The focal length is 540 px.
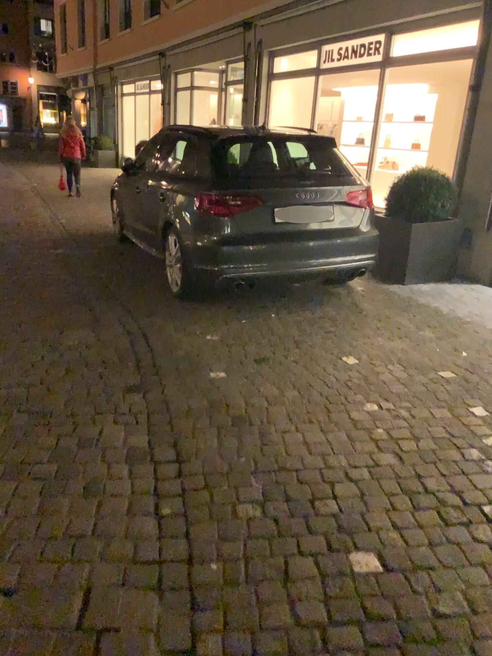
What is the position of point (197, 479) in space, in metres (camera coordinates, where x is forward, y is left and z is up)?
(2.23, 0.20, -0.65)

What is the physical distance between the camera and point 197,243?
411cm

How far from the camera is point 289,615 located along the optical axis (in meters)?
1.61

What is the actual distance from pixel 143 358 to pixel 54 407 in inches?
29.9

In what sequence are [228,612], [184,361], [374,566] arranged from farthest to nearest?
[184,361] > [374,566] > [228,612]

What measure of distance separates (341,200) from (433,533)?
9.59 feet

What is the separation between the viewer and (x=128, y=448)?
2420mm

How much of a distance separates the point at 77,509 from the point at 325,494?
0.95 meters

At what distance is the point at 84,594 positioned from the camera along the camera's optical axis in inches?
64.7

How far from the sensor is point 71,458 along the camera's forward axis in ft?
7.58

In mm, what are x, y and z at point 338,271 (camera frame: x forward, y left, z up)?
(4359, -747, 394)

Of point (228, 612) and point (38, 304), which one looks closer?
point (228, 612)

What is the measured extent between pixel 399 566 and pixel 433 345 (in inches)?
84.0

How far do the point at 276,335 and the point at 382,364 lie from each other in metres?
0.78

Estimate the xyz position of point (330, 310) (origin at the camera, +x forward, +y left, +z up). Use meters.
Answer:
(4.34, -0.68, 0.09)

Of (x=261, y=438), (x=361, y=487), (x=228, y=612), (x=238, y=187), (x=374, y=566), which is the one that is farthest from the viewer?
(x=238, y=187)

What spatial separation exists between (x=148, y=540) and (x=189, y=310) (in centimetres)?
257

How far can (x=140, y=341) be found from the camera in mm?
3656

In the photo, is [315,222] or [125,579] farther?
[315,222]

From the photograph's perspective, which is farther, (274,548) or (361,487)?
(361,487)

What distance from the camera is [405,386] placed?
3.09 m

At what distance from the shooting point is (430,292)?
4926 millimetres

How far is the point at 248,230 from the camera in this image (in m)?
4.05
